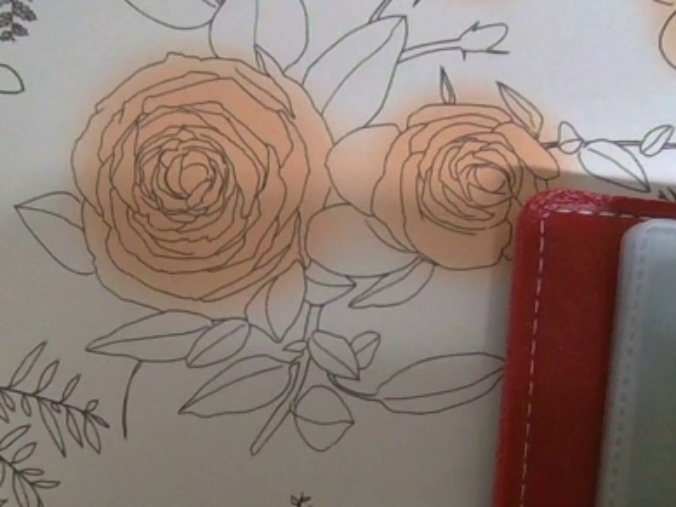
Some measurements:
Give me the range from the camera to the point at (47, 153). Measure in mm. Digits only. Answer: 106
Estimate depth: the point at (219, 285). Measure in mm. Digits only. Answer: 104
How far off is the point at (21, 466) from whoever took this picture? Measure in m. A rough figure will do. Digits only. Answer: 0.10
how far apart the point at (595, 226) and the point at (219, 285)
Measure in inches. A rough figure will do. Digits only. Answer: 2
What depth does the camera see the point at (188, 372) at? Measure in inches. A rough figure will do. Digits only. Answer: 4
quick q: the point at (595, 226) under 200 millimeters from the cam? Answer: Yep
